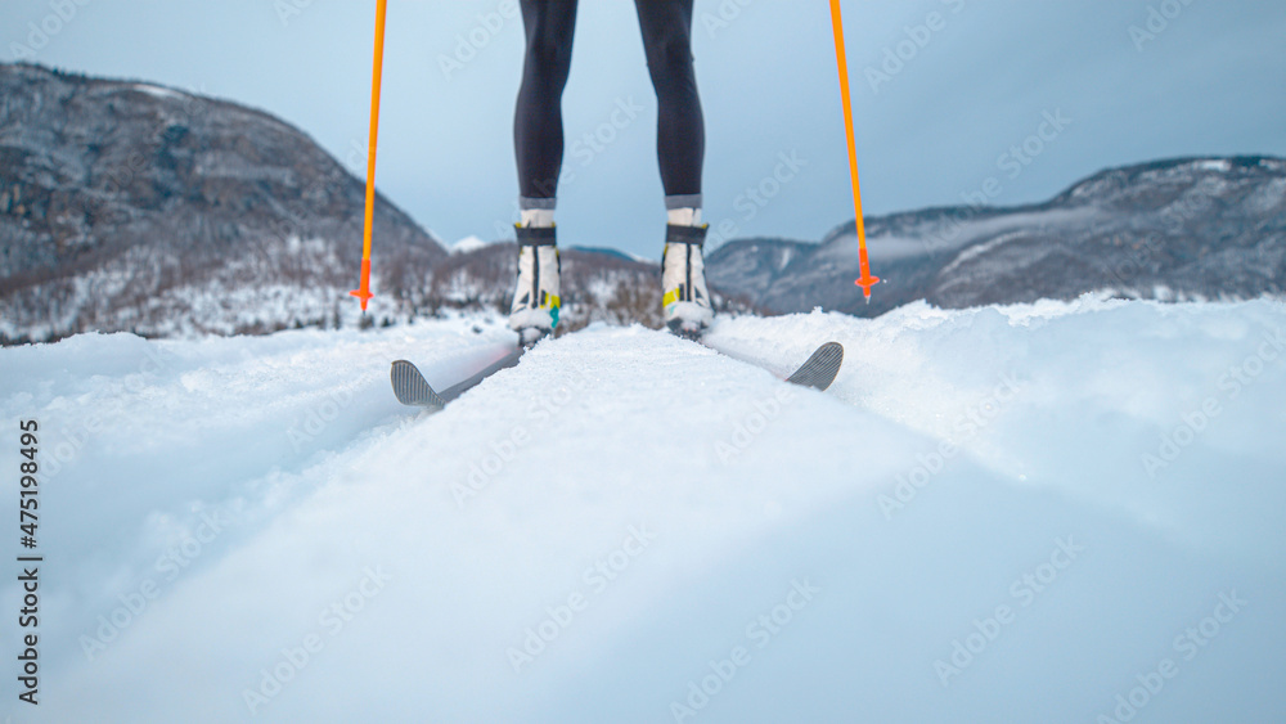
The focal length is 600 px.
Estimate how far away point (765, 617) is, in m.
0.250
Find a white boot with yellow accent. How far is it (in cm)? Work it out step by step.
Pixel: (535, 284)
Endpoints: (533, 343), (539, 226)
Size in the image = √((539 - 533)² + (343 - 226)²) = 117 px
Physical size ≈ 20.0 cm
Distance = focal length · physical size / size in the image = 600 · 20.0 / 117 = 102.6 cm
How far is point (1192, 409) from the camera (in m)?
0.318
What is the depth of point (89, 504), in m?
0.325
